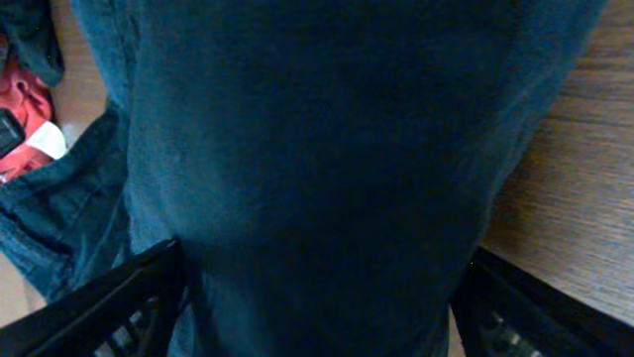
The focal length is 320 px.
- sideways move to the navy cloth at [322, 139] (centimeters): right: 0.2
